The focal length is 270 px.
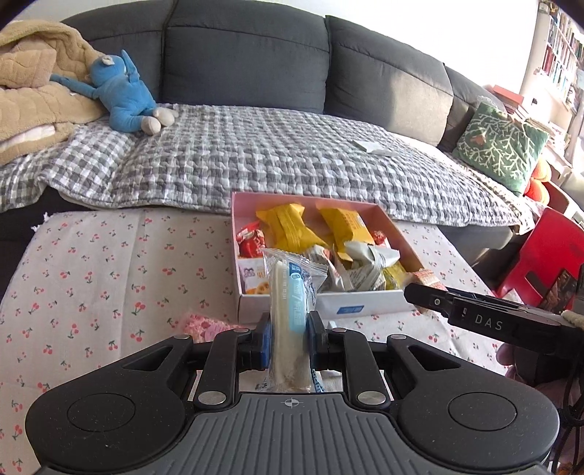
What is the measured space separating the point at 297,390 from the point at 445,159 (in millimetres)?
1022

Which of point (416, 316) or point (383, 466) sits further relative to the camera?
point (416, 316)

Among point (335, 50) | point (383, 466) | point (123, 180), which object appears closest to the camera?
point (383, 466)

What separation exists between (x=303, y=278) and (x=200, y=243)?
0.252 metres

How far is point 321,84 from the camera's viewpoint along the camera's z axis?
32.84 inches

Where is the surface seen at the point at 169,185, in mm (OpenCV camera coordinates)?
(-194, -105, 389)

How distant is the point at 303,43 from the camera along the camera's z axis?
740 millimetres

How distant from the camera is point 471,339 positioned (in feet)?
1.038

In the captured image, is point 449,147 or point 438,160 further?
point 449,147

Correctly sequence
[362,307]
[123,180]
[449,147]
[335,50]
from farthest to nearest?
1. [449,147]
2. [335,50]
3. [123,180]
4. [362,307]

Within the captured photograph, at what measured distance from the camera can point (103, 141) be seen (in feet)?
1.430

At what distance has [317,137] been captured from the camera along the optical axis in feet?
1.985

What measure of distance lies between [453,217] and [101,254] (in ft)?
2.252

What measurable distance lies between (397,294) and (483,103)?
1264 mm

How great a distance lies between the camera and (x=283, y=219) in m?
0.358

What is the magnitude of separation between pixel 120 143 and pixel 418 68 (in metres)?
1.097

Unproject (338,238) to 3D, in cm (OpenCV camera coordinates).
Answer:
(6.5, -2.0, 38.4)

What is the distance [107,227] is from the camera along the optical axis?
341 mm

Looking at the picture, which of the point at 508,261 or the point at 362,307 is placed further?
the point at 508,261

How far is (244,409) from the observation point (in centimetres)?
5.6

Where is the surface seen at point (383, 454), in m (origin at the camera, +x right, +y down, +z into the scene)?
(0.018, 0.040, 0.041)

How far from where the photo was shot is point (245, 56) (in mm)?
691

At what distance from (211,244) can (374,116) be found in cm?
82.1
